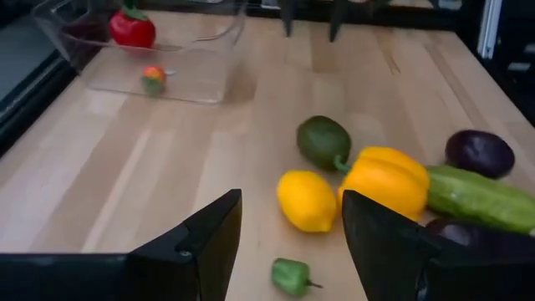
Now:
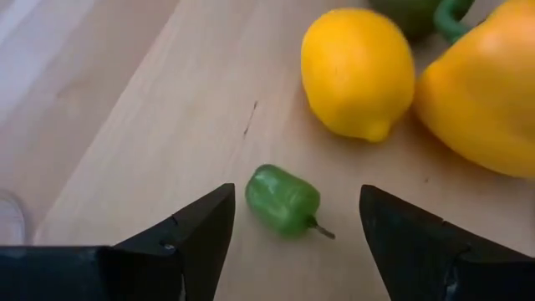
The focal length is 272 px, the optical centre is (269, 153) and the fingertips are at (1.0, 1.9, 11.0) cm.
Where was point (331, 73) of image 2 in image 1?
[297, 203]
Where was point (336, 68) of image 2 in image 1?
[298, 200]
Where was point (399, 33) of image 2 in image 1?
[322, 179]
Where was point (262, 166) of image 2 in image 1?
[276, 259]
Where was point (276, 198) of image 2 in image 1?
[289, 274]
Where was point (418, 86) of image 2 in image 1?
[337, 200]
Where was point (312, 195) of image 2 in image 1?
[305, 267]
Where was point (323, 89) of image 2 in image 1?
[295, 211]
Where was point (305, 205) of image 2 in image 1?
[303, 273]
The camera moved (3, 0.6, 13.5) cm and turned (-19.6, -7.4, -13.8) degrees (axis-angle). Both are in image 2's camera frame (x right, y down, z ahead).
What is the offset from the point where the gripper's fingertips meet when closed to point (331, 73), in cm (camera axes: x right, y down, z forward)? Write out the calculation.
In image 1: (297, 203)
Lens distortion: small
With the camera's turn undone = (297, 203) rotated by (19.6, 7.4, 13.8) degrees = (331, 120)
Shift in y = 120 - 73 = 47 px
Pixels from centre = 120 - 153 = -33 px
Depth = (focal length * move down - pixels from centre * move ahead) / shift = (272 * 0.6 - (-33) * 13.5) / 47 = (163.2 - (-445.5)) / 47 = 608.7 / 47 = 13.0 cm
Right of the camera = (x - centre x) * depth / focal length = (331 - 269) * 13.0 / 272 = 3.0 cm
Down from the camera = (y - centre y) * depth / focal length = (73 - 153) * 13.0 / 272 = -3.8 cm
From the fingertips = (right, down, depth) - fingertips = (3.0, -3.8, 13.0) - (1.0, 1.9, 11.0) = (2.0, -5.7, 2.0) cm
Is that point where the fingertips would close? no
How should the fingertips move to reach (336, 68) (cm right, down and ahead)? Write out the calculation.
In image 1: (298, 200)
Lens distortion: small
With the camera's turn undone = (298, 200) rotated by (19.6, 7.4, 13.8) degrees = (333, 117)
Shift in y = 117 - 68 = 49 px
Pixels from centre = 117 - 153 = -36 px
Depth = (focal length * move down - pixels from centre * move ahead) / shift = (272 * 0.6 - (-36) * 13.5) / 49 = (163.2 - (-486)) / 49 = 649.2 / 49 = 13.2 cm
Right of the camera = (x - centre x) * depth / focal length = (336 - 269) * 13.2 / 272 = 3.3 cm
Down from the camera = (y - centre y) * depth / focal length = (68 - 153) * 13.2 / 272 = -4.1 cm
From the fingertips = (right, down, depth) - fingertips = (3.3, -4.1, 13.2) - (1.0, 1.9, 11.0) = (2.3, -6.0, 2.2) cm
Is that point where the fingertips would close? no
